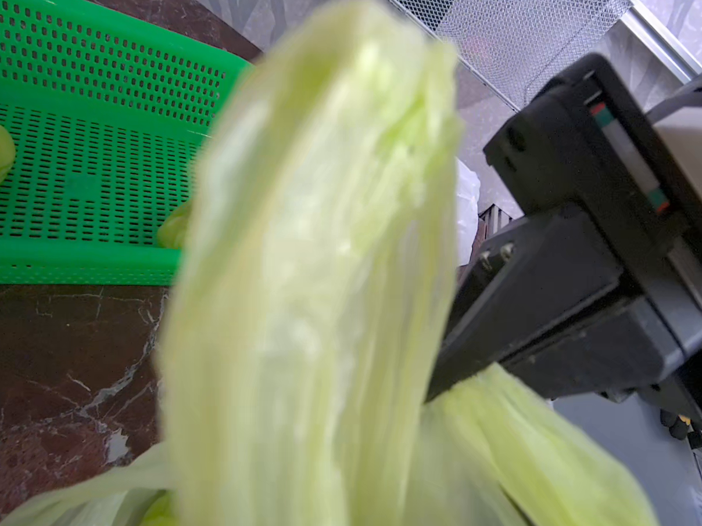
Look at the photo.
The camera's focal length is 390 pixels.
Operator: How far is the point at (638, 209) from where the picture was taken? Answer in centimetres. Round it. Leave out the unit.
Robot: 9
Operator: Determine whether the point at (300, 481) is positioned farther from the camera than the point at (23, 8). Write 1 for yes and 0 for no.
Robot: 0
Operator: Estimate depth: the point at (151, 373). Answer in centimetres. Round it. Leave out the unit.
Robot: 35
Operator: Taking depth into account, what's the distance between the point at (684, 482) and the point at (651, 182)? Answer in centimetres. Round it. Leave out the unit.
Robot: 83
